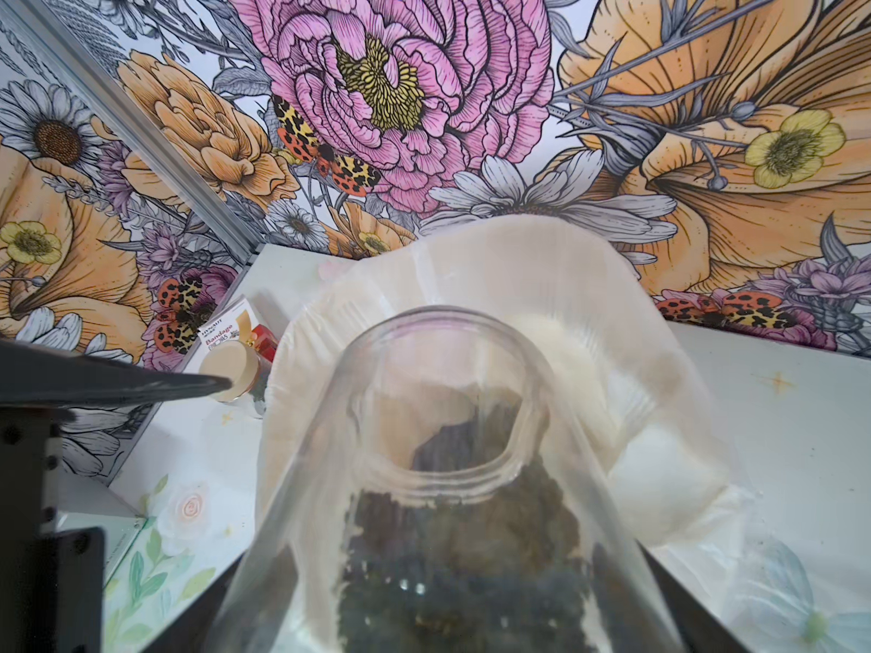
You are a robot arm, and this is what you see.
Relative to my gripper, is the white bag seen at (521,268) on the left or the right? right
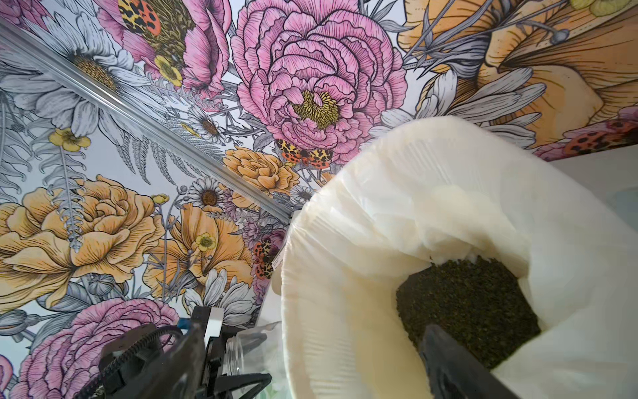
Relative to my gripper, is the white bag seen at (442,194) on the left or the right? right
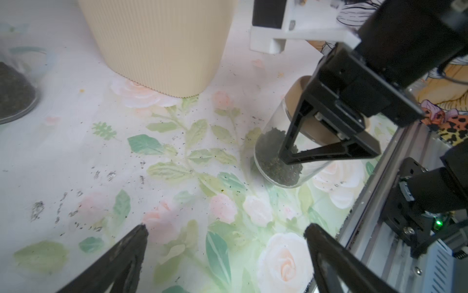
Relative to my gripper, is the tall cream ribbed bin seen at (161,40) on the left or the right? left
